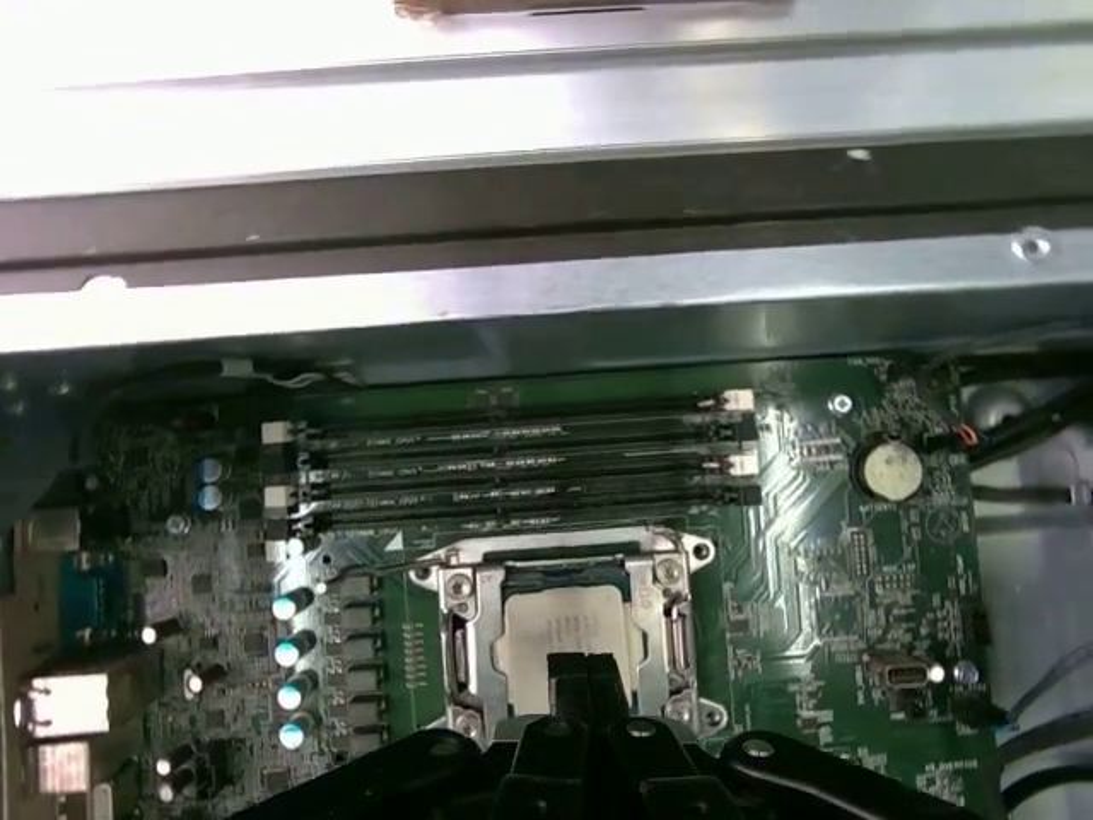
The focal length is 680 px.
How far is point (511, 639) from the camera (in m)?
0.220
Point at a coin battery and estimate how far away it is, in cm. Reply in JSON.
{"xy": [888, 467], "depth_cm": 22.6}
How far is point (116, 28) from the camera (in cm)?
25.6
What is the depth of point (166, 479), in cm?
22.9
